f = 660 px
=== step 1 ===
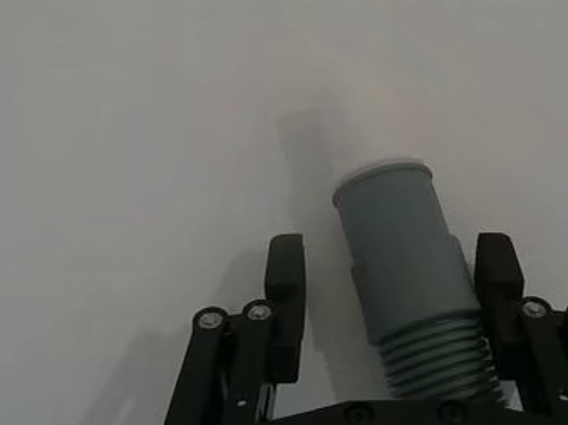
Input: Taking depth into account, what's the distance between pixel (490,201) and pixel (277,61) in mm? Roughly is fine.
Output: About 72 millimeters.
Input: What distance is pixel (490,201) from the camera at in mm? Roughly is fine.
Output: About 157 millimeters.
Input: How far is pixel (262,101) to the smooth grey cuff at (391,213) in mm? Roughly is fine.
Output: About 56 millimeters.
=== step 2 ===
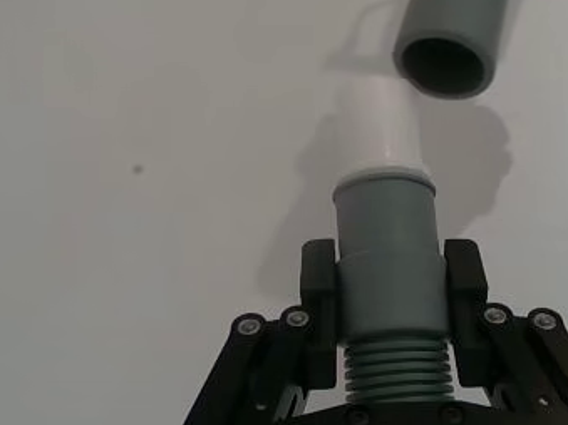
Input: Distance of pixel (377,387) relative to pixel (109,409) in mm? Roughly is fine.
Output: About 167 millimeters.
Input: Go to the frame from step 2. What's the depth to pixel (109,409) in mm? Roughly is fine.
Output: About 271 millimeters.
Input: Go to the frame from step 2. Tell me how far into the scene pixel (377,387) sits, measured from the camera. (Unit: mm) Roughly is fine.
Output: About 134 millimeters.
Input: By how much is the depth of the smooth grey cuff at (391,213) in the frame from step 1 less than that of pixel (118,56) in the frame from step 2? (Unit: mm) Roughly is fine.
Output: 218 millimeters.
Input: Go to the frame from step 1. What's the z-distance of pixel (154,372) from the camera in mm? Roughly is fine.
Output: About 160 millimeters.
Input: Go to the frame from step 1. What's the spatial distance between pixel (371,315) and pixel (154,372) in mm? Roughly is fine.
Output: About 53 millimeters.
